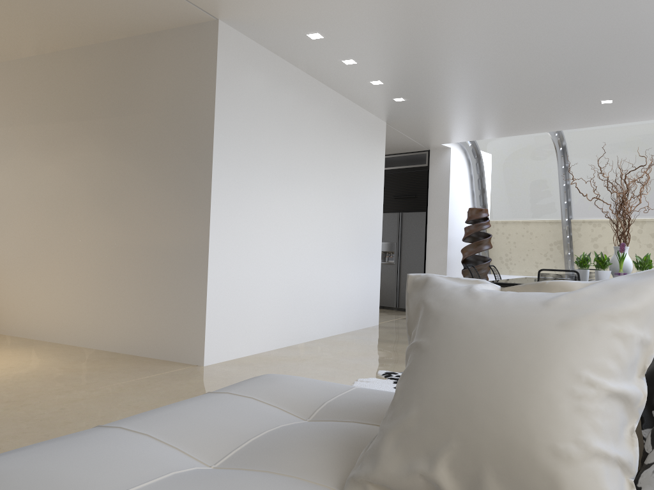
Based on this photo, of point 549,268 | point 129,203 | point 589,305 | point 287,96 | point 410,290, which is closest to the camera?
point 589,305

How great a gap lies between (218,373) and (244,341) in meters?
0.77

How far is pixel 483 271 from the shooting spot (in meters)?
9.01

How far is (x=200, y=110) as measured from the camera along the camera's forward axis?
15.7ft

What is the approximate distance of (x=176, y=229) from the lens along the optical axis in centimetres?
488

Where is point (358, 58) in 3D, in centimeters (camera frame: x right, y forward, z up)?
(31, 555, 183)

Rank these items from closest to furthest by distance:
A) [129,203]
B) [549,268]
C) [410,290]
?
[410,290], [129,203], [549,268]

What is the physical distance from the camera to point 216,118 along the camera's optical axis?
4.74 m

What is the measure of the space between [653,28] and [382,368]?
11.7 ft

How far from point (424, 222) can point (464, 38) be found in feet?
17.4

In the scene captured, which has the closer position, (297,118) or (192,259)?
(192,259)

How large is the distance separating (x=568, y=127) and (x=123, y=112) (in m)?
6.00

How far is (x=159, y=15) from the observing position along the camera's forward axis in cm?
472

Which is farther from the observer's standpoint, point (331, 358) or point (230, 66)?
point (331, 358)

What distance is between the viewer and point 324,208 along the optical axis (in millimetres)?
6507

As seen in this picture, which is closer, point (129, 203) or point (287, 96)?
point (129, 203)

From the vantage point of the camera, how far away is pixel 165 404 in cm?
350

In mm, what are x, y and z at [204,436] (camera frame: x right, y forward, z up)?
(-316, 1466, -495)

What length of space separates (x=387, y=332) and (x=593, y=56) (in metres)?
3.93

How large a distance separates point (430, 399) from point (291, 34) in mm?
4527

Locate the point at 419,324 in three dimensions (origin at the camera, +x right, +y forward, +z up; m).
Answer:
(0.20, 1.23, -0.17)

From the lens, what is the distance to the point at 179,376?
4.27 metres

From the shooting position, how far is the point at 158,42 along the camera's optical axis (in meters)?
5.05
